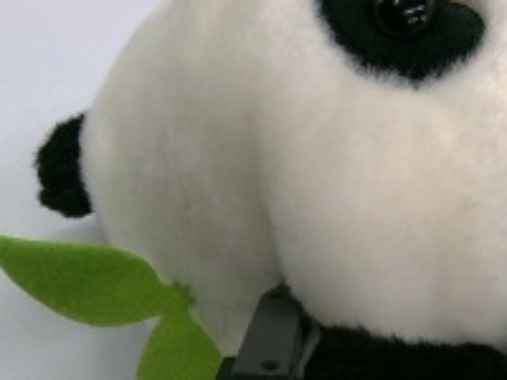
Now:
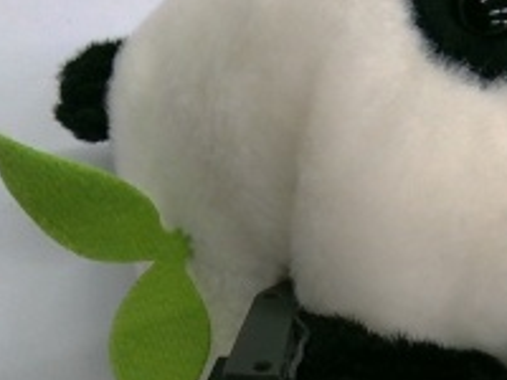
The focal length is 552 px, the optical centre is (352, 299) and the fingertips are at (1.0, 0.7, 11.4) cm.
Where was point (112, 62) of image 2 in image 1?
[78, 140]
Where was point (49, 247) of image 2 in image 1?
[64, 324]
